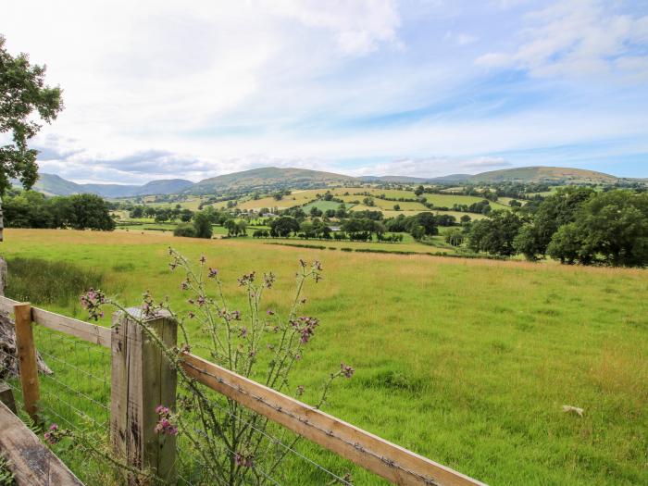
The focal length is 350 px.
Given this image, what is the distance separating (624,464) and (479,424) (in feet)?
5.88

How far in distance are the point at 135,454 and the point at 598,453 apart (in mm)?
5932

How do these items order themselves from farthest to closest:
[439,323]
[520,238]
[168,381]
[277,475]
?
[520,238] → [439,323] → [277,475] → [168,381]

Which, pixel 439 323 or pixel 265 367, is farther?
pixel 439 323

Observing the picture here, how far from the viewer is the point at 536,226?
49781 millimetres

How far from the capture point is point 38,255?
853 inches

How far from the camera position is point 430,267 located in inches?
792

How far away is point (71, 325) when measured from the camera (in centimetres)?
362

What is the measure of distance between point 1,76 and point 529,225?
189ft

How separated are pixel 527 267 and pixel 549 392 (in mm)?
15511

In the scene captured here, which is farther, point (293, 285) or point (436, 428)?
point (293, 285)

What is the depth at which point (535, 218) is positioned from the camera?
50.7m

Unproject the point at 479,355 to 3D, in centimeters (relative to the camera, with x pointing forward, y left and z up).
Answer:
(827, -366, -265)

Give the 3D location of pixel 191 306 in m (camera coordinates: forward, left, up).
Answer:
(12.59, 4.74, -2.28)

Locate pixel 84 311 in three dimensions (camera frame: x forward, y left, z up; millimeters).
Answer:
(11312, 7672, -2196)

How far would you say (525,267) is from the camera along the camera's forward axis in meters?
20.1

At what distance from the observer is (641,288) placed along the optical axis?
1552 cm

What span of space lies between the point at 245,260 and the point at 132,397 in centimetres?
2076

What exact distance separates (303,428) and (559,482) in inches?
167

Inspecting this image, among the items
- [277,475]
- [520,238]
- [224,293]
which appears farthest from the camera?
[520,238]

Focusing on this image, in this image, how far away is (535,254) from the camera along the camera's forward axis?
50.2 meters

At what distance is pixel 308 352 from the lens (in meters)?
8.52

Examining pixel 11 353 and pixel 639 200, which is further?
pixel 639 200
